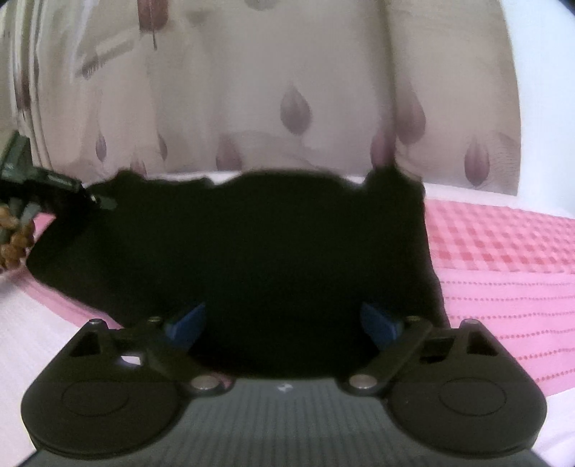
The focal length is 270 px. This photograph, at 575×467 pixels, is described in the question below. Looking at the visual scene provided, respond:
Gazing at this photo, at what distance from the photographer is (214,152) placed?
0.462 metres

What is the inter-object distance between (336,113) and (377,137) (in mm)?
73

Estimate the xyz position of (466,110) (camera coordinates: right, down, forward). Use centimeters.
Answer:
(26.8, -20.0, 30.3)

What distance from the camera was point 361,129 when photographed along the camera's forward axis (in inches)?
15.00

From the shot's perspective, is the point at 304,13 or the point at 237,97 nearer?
the point at 304,13

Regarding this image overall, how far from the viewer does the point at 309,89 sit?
0.370m

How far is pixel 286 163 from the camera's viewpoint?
1.450ft

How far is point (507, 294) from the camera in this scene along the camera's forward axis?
17.1 centimetres

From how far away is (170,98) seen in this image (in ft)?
1.338

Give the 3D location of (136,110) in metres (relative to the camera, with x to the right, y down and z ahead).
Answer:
(-0.318, -0.277, 0.445)

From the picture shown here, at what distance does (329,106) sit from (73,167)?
0.675m

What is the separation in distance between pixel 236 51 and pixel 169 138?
0.685ft

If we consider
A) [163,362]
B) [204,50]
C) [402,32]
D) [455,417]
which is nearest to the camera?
[455,417]

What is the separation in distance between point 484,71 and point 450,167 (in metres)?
0.176

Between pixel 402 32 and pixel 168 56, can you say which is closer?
pixel 402 32

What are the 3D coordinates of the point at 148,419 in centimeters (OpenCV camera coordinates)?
(-2.8, 3.6, 4.0)

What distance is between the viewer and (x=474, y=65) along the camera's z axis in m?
0.259

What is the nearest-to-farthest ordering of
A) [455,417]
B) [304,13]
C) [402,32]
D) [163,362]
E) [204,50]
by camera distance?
[455,417], [163,362], [402,32], [304,13], [204,50]

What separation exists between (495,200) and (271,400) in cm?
42.8

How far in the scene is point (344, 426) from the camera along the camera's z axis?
43mm

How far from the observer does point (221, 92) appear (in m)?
0.399

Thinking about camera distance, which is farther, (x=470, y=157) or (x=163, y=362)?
(x=470, y=157)

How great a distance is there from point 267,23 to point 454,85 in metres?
0.301
